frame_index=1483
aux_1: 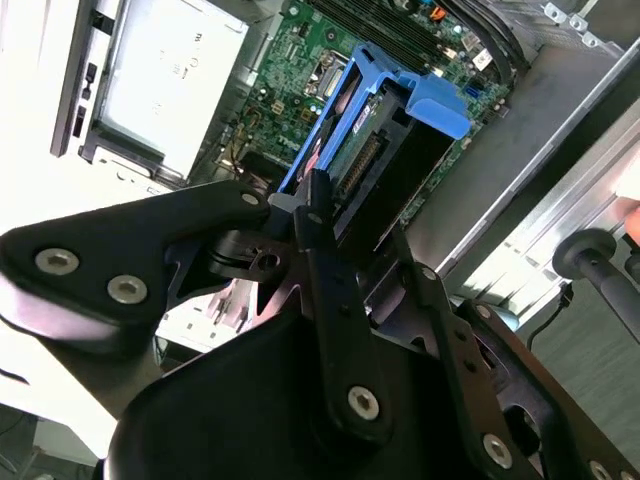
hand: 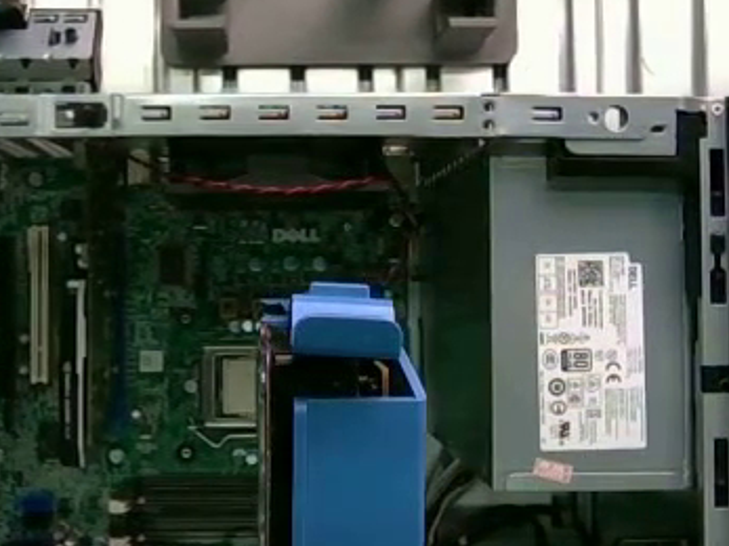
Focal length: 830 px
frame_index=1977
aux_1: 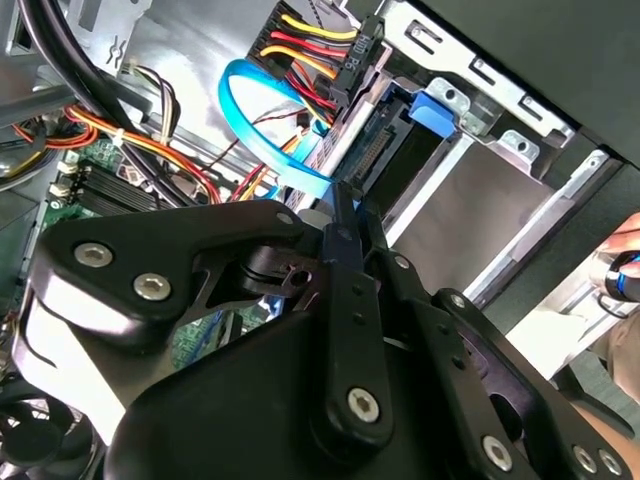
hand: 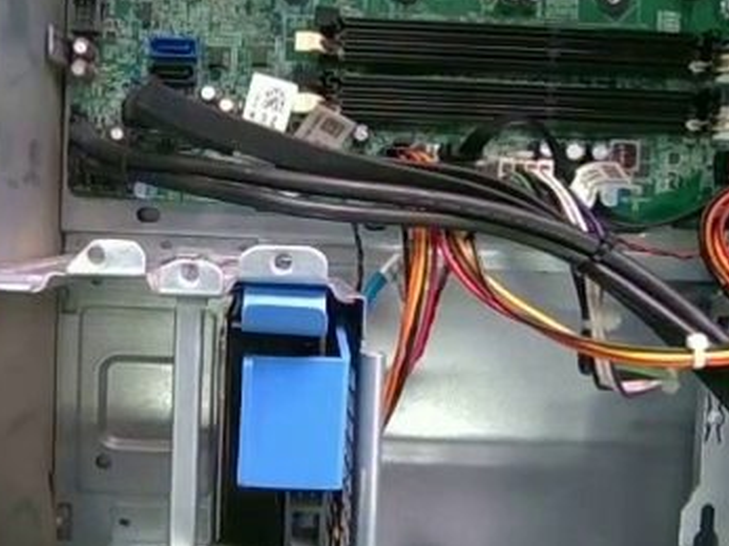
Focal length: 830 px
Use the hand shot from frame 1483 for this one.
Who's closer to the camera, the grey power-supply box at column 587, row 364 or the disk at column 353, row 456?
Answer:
The disk
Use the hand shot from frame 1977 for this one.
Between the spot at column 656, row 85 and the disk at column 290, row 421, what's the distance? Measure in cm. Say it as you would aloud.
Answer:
Twenty-one centimetres
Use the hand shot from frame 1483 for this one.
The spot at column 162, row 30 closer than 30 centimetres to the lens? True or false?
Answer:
False
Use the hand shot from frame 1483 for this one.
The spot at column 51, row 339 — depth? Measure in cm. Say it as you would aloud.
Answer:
Forty-four centimetres
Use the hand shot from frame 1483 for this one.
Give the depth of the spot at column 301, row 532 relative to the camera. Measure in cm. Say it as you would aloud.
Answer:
Twelve centimetres
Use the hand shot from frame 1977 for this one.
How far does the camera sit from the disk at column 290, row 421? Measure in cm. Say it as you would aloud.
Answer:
Sixteen centimetres
